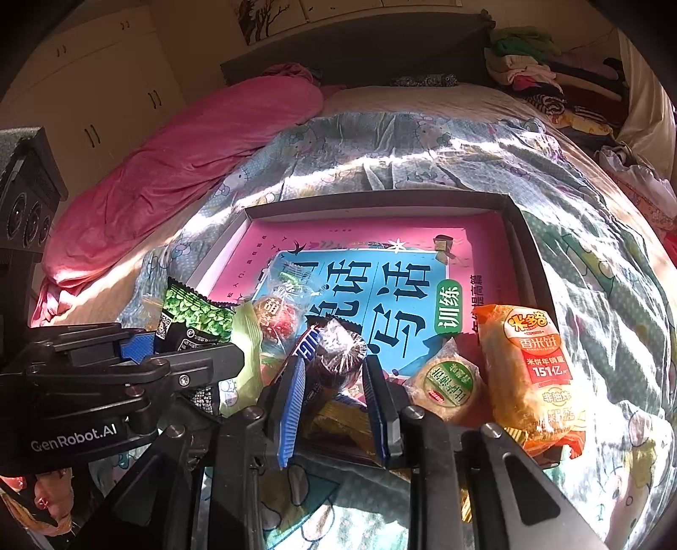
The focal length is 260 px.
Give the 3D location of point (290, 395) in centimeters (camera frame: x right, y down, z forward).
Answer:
(-1.6, 3.6, 8.9)

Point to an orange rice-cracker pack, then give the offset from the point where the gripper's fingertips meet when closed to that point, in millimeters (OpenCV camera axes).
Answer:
[529,372], offset (86, -2, -40)

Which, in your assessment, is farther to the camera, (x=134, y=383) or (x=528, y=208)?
(x=528, y=208)

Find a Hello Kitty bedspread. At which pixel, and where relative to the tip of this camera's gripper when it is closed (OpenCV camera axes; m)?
(381,148), offset (0.081, -0.299, 0.276)

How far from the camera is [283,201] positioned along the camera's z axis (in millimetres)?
278

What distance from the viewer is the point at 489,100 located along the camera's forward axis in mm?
643

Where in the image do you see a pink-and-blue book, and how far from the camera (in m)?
[381,288], 0.197 m

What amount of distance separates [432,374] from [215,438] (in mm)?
102

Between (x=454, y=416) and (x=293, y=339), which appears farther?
(x=293, y=339)

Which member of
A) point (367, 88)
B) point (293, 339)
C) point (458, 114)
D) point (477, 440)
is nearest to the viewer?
point (477, 440)

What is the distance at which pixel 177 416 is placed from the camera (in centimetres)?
10.1

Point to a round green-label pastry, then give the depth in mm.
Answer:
[449, 381], 116 mm

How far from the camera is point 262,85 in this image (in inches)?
24.15

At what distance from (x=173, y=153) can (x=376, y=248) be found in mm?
601

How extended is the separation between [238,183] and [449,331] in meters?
0.471

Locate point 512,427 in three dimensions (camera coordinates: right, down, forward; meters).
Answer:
(0.074, 0.054, 0.079)

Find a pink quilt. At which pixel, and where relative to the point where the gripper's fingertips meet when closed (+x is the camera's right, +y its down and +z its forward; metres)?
(178, 169), offset (-0.376, -0.338, 0.355)

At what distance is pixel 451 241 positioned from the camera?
0.208 m

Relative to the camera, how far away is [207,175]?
538mm

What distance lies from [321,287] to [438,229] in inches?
4.68

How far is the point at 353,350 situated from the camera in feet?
0.409

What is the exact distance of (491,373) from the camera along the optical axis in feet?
0.358
